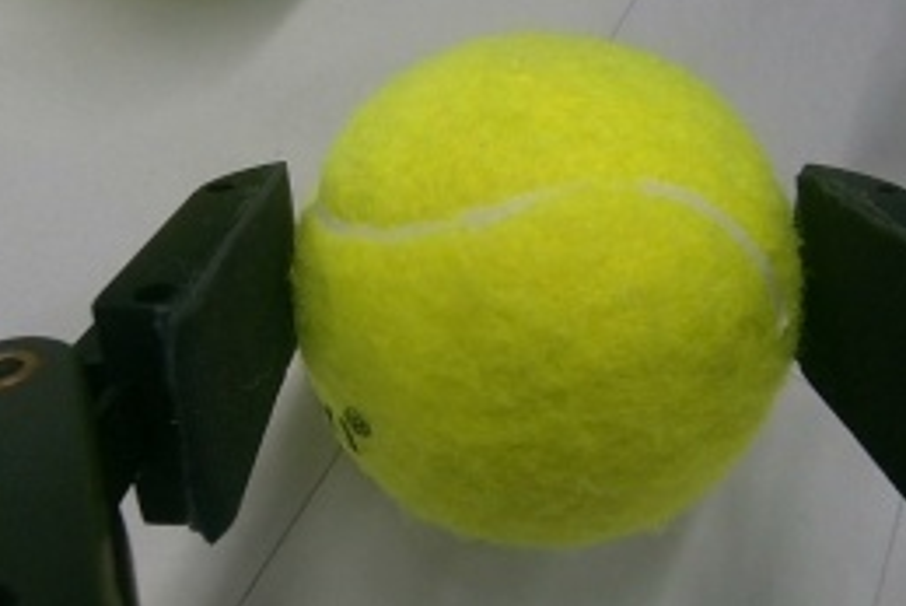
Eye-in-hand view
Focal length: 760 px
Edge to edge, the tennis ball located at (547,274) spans 5.5 centimeters.
